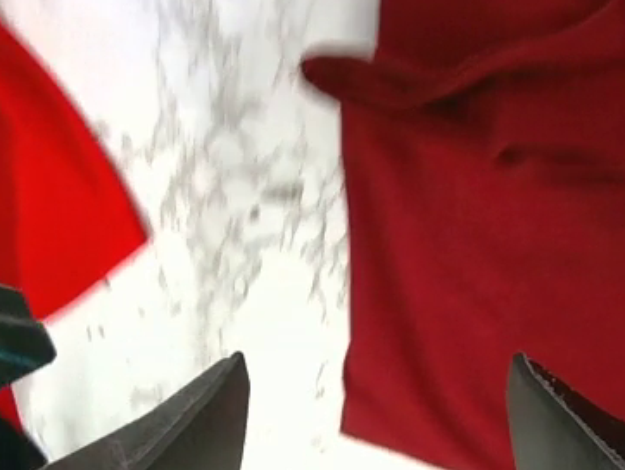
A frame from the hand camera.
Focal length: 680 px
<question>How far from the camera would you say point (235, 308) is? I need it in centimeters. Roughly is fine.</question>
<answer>I'd estimate 37 cm.</answer>
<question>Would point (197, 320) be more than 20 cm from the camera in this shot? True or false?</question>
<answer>True</answer>
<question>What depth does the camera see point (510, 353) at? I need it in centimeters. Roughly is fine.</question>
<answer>Somewhere near 26 cm.</answer>
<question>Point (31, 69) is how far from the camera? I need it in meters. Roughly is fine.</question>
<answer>Around 0.42 m.</answer>
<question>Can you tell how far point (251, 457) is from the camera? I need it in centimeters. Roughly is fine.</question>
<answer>39 cm or so.</answer>
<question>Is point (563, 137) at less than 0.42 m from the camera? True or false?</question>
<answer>True</answer>
